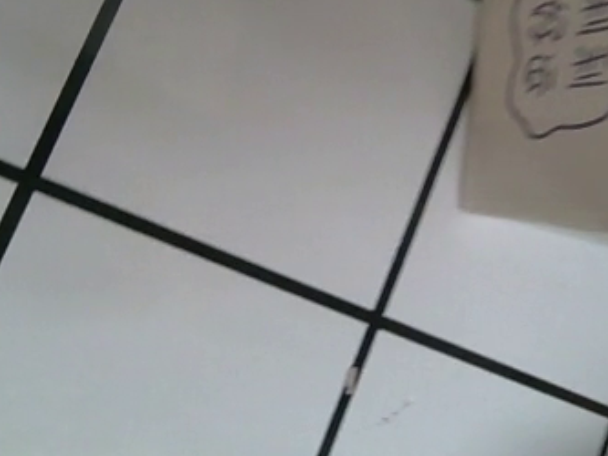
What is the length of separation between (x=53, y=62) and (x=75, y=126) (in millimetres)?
16

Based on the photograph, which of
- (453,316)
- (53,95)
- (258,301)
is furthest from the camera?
(453,316)

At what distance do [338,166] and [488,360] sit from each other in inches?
3.06

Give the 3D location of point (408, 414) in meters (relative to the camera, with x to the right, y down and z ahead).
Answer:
(0.030, 0.054, 0.213)

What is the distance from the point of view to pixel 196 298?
186 millimetres

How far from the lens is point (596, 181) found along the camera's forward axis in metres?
0.167

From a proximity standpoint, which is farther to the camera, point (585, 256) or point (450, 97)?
point (585, 256)

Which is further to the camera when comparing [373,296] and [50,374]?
[373,296]

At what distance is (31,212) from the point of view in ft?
0.557

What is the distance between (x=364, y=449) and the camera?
0.685 feet

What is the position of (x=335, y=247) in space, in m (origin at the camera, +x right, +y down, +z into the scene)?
(0.009, 0.005, 0.200)

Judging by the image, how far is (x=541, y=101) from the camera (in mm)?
185

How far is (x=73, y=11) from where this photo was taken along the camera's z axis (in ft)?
0.554

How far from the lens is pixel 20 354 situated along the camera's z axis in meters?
0.172

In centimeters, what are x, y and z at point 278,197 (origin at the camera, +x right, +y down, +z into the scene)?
(-0.7, -0.8, 19.2)

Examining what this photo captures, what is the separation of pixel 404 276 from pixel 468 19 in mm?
78

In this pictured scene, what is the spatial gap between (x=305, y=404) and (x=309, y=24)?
0.103 m

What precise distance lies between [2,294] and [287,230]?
7.1 centimetres

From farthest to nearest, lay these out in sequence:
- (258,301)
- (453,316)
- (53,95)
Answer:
(453,316) > (258,301) > (53,95)

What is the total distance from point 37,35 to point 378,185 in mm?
97

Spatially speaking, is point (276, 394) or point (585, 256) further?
point (585, 256)

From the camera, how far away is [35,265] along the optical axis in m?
0.171

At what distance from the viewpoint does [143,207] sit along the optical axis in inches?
7.06
